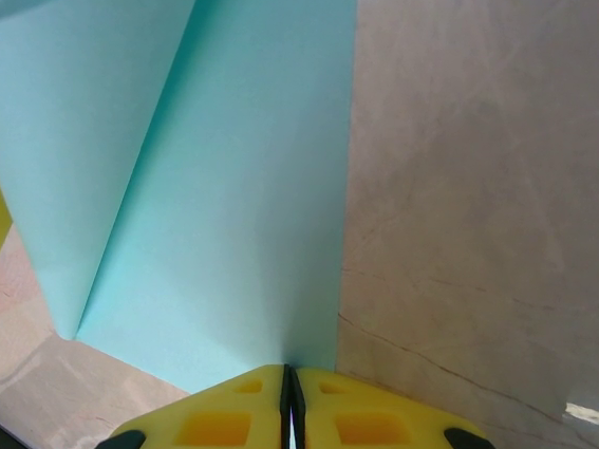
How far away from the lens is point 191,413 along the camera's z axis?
0.07m

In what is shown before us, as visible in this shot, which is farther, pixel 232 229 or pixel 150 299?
pixel 150 299

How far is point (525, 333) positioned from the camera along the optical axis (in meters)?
0.06

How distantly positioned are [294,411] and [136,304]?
53 millimetres

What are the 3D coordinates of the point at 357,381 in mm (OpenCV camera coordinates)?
(11, 30, 79)

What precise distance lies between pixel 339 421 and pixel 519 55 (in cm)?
5.8

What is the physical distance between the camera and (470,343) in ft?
0.21

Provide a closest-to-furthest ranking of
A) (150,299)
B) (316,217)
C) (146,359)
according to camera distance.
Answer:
(316,217)
(150,299)
(146,359)

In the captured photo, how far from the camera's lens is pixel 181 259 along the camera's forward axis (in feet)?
0.29

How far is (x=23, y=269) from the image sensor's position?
0.15 meters

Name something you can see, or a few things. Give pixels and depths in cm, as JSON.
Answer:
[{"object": "paper", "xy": [230, 185], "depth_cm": 7.3}]

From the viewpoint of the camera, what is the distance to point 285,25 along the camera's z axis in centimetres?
5.5

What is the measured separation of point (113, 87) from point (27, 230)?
0.04 metres

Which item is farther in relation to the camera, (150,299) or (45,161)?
(150,299)

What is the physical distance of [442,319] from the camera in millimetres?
65

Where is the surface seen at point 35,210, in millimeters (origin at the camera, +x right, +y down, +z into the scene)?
(-54, -3, 83)

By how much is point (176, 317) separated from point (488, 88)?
85 millimetres

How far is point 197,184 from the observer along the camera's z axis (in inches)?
3.04
